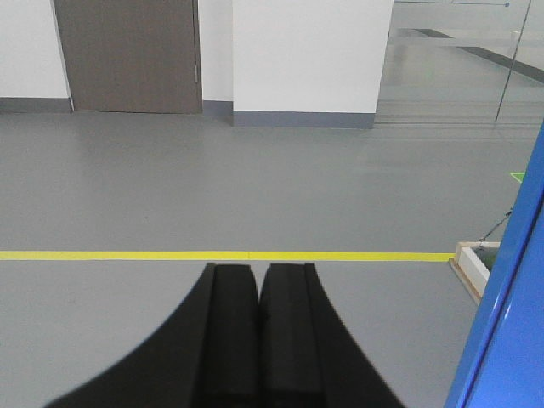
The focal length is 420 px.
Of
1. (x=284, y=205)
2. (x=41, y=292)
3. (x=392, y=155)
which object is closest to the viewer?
(x=41, y=292)

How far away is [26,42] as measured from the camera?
2771mm

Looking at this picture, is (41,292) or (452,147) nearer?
(41,292)

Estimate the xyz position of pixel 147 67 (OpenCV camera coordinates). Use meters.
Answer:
(-0.779, -0.814, 2.883)

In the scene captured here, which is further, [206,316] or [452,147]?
[452,147]

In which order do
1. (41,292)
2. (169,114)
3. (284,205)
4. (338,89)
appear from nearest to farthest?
(41,292)
(284,205)
(338,89)
(169,114)

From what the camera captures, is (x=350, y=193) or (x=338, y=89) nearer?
(x=350, y=193)

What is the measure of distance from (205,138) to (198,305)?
8.425 ft

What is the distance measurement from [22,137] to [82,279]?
155.7cm

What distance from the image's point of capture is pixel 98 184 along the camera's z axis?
2055 mm

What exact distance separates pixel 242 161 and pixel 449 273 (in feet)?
3.984

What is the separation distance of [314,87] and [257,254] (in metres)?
1.490

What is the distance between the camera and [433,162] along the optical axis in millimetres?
2347

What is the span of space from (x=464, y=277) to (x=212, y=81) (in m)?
2.073

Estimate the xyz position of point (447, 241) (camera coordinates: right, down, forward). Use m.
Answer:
(0.740, 0.220, 1.685)

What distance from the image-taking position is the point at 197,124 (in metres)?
2.846

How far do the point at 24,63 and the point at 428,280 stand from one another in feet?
9.220

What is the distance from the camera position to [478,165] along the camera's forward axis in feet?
7.659

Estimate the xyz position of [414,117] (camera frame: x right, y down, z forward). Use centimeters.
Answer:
(106.2, -48.0, 293.6)

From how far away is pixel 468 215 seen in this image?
1865 millimetres

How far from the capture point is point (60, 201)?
6.274ft

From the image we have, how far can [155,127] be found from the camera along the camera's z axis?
278.3cm

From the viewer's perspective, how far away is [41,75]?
287.3 centimetres
